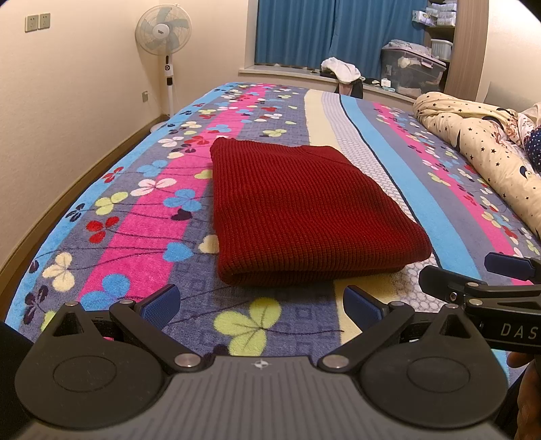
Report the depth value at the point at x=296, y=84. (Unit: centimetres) 194.7 centimetres.
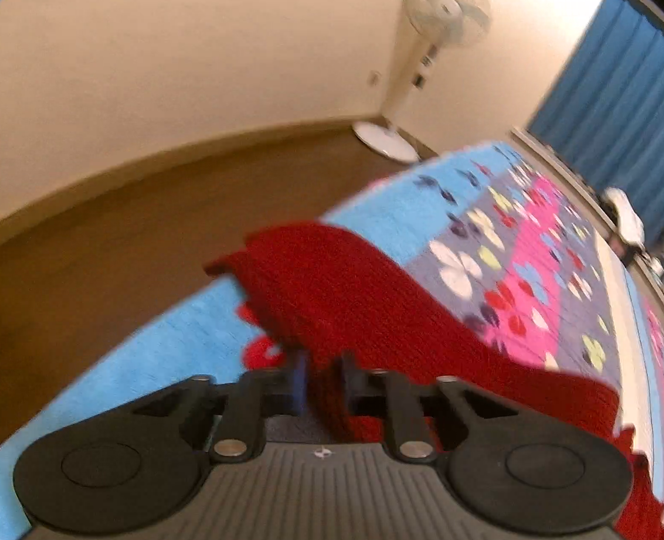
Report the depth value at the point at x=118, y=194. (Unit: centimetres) 87.7 centimetres.
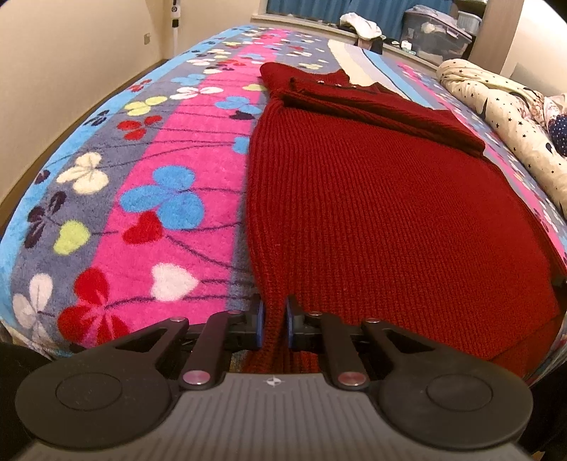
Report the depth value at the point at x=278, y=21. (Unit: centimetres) 160.8 centimetres.
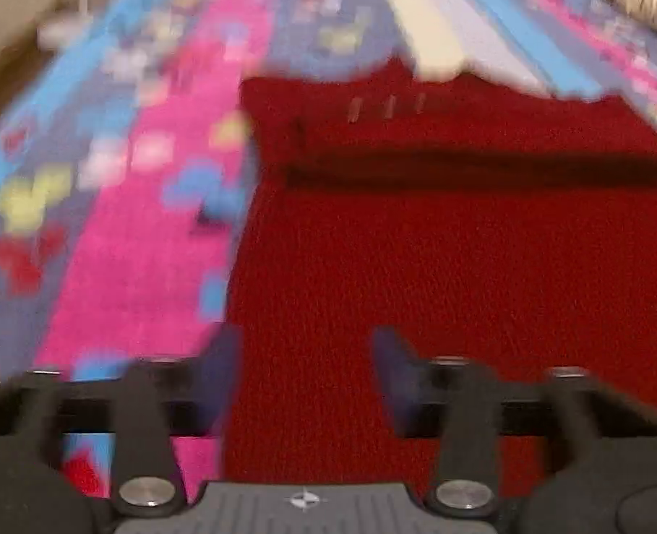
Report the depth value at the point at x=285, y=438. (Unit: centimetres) 27.0 centimetres.
